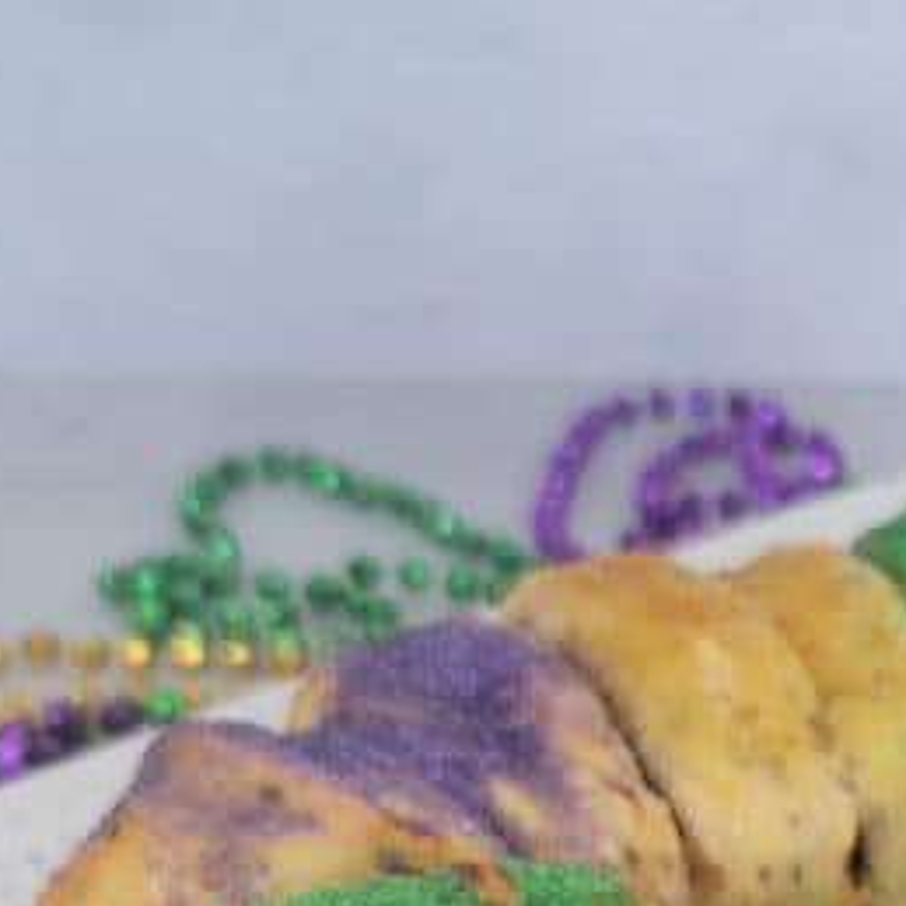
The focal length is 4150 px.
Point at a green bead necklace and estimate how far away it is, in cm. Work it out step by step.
Location: (309, 599)
Edges: (99, 582), (522, 547)
Apparent size = √((522 − 99)² + (582 − 547)²) = 424 px
True size ≈ 10.5 cm
Distance = focal length × true size ÷ apparent size = 4150 × 10.5 ÷ 424 = 102.8 cm
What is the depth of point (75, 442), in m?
1.12
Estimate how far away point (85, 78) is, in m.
1.13
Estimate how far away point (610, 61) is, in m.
1.14
